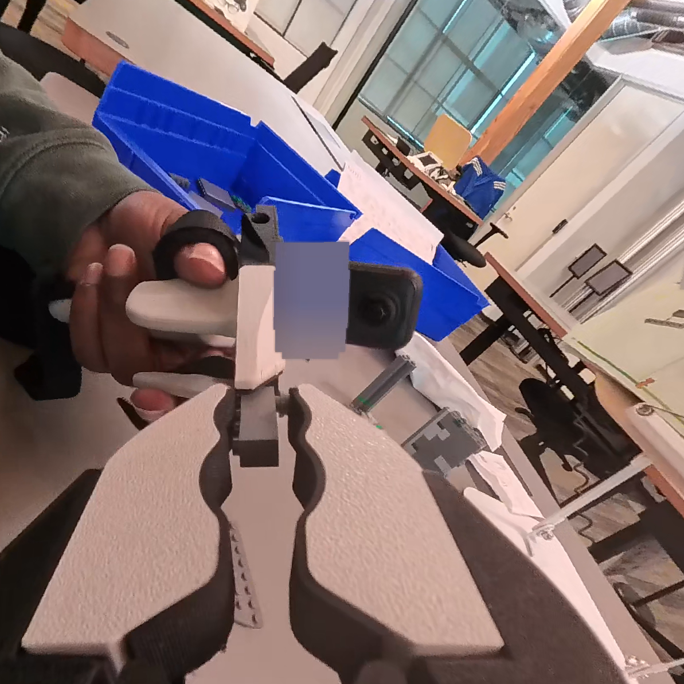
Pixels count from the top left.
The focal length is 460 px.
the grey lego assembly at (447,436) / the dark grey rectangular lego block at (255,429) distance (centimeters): 33.3
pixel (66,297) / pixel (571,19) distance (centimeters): 628.9
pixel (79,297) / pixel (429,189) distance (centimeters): 360.1
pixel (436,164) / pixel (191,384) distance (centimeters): 365.9
